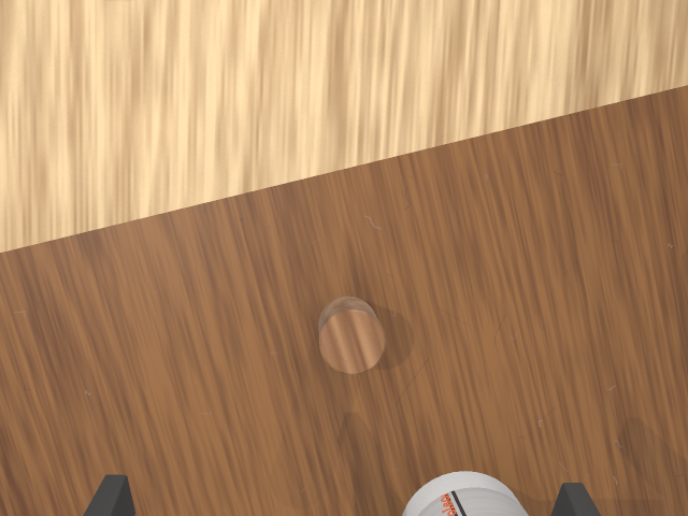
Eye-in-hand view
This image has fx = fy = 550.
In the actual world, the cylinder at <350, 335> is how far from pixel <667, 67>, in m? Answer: Around 0.183 m, point to point.
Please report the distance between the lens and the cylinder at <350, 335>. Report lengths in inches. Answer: Depth: 8.4 in.
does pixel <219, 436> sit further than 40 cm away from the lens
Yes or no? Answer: No
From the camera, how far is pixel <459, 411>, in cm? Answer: About 25.4 cm from the camera.
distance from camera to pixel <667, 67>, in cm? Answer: 24.4 cm, roughly.
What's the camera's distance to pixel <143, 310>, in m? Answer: I'd estimate 0.242 m.
